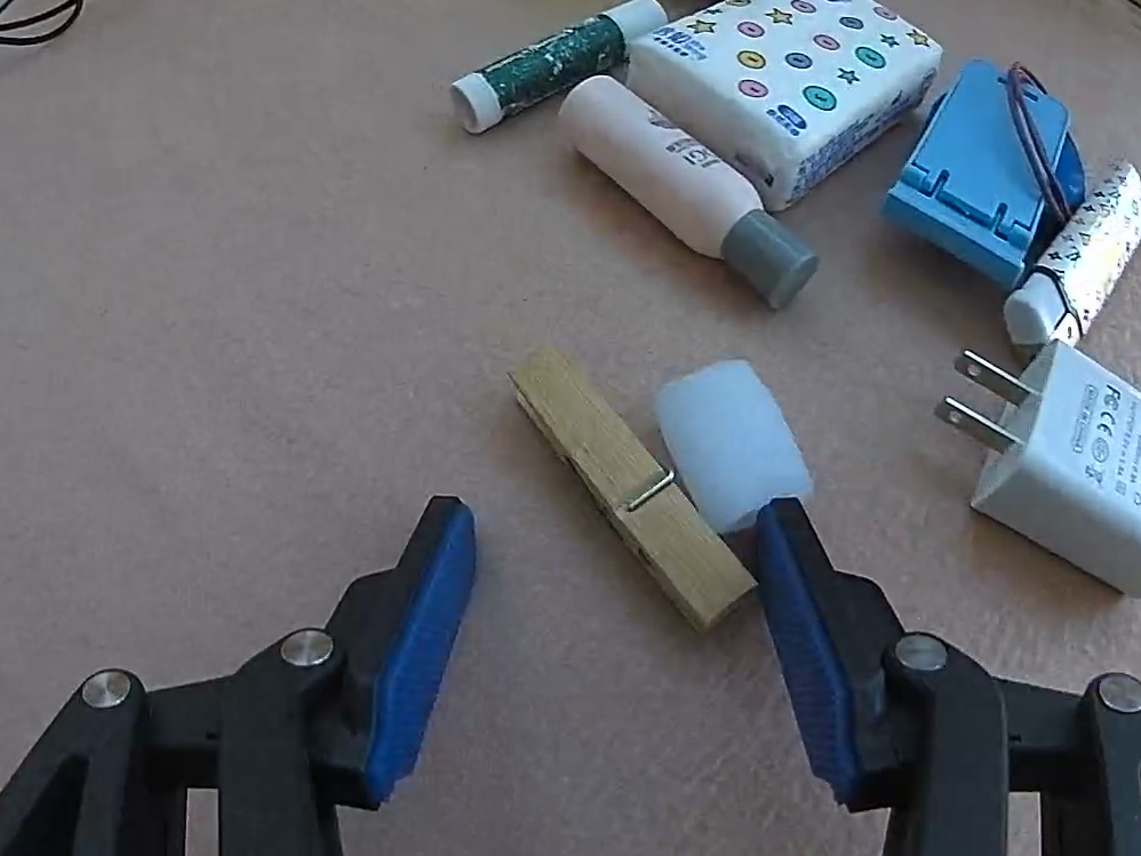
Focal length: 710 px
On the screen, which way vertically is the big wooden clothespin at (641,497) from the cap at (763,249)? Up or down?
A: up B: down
B: down
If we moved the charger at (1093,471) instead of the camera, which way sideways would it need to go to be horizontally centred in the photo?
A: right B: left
B: left
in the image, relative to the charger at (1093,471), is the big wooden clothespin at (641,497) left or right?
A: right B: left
B: left
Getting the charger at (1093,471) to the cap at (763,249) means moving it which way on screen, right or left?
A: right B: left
B: left
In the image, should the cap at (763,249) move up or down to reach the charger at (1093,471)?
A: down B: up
A: down
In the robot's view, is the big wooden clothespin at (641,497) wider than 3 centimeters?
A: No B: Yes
A: No
